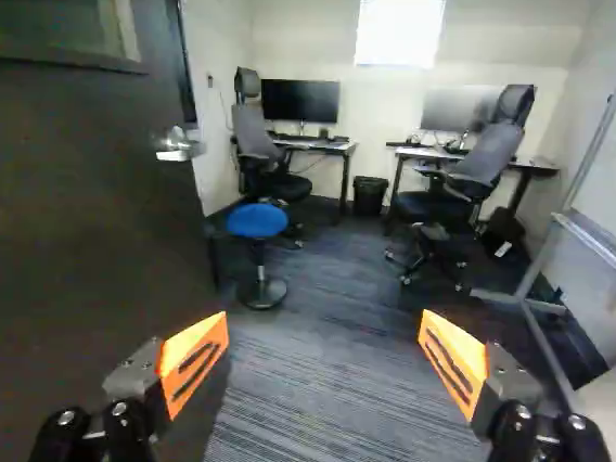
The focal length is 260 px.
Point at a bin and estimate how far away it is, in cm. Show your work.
Position in the image: (370, 193)
Endpoints: (367, 215), (371, 177)
Span in pixels = √((371 - 367)² + (215 - 177)²) = 38 px
Real span ≈ 41.2 cm
Distance from the camera = focal length · real span / span in pixels = 260 · 41.2 / 38 = 281.9 cm
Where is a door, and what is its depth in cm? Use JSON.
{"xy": [59, 259], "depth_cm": 36.5}
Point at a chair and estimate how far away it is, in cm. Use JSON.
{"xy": [254, 135], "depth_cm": 202.3}
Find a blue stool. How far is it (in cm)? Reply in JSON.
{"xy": [256, 220], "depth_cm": 134.6}
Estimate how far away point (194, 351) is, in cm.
14.9
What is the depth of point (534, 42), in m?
2.008
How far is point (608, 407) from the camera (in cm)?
95.7
